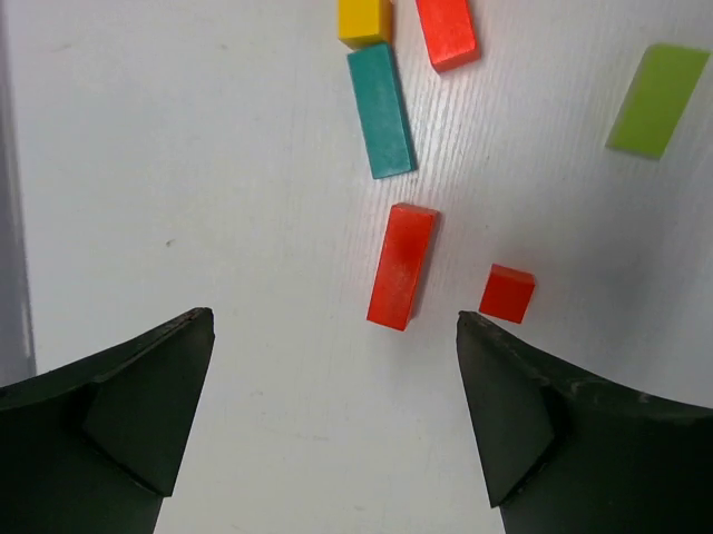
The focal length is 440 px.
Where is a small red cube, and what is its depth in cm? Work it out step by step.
Location: (507, 293)
Endpoints: (500, 318), (515, 270)
Apparent size = sqrt((515 - 500)^2 + (318 - 270)^2) = 50 px
True size: about 2.9 cm
Distance = focal length * true size / apparent size = 440 * 2.9 / 50 = 25.5 cm
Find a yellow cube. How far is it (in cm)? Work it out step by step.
Location: (365, 19)
Endpoints: (338, 25), (392, 25)
Apparent size = 392 - 338 = 54 px
True size: about 3.2 cm
Distance = focal length * true size / apparent size = 440 * 3.2 / 54 = 26.1 cm
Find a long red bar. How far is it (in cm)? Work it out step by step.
Location: (401, 265)
Endpoints: (383, 325), (417, 206)
Apparent size = sqrt((417 - 383)^2 + (325 - 206)^2) = 124 px
True size: about 7.7 cm
Distance = focal length * true size / apparent size = 440 * 7.7 / 124 = 27.3 cm
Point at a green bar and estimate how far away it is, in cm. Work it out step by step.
Location: (657, 100)
Endpoints: (629, 86), (684, 111)
Apparent size = sqrt((684 - 629)^2 + (111 - 86)^2) = 60 px
True size: about 2.8 cm
Distance = focal length * true size / apparent size = 440 * 2.8 / 60 = 20.5 cm
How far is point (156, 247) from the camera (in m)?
0.354
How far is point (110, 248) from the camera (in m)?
0.370
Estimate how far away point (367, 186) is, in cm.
28.5
